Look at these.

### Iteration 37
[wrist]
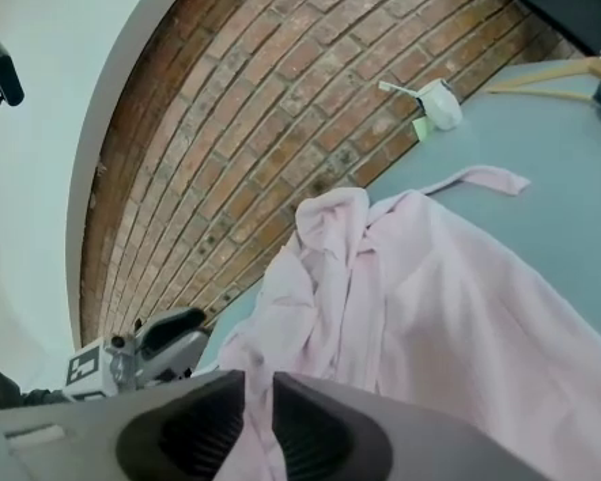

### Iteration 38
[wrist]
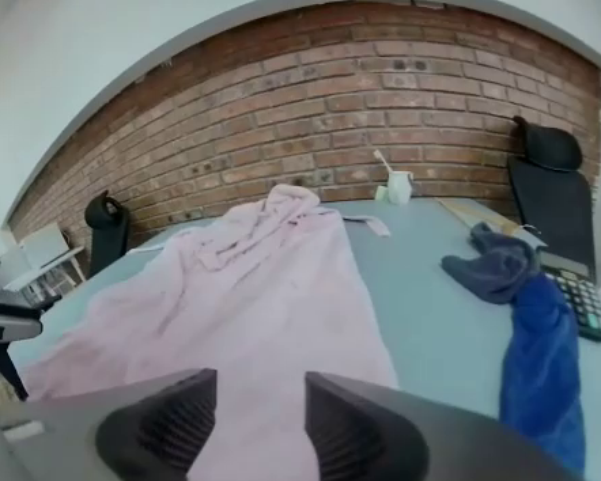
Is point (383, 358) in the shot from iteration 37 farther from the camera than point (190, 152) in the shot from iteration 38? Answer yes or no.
No
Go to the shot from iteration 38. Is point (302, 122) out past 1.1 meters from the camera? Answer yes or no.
No
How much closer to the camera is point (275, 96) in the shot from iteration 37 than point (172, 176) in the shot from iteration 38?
0.327 meters
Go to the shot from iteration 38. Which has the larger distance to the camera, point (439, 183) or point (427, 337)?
Point (439, 183)
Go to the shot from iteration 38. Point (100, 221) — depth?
Roughly 0.699 meters
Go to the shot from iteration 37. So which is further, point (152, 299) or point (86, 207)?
Point (152, 299)
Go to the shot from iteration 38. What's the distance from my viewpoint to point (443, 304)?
Roughly 0.225 meters
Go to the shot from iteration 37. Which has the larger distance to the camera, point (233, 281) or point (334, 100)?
Point (233, 281)
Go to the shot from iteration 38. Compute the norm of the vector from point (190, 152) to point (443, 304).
Roughly 0.895 meters
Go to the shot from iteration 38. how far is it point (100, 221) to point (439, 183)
Roughly 1.430 meters
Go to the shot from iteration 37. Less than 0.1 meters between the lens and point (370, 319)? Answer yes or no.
No
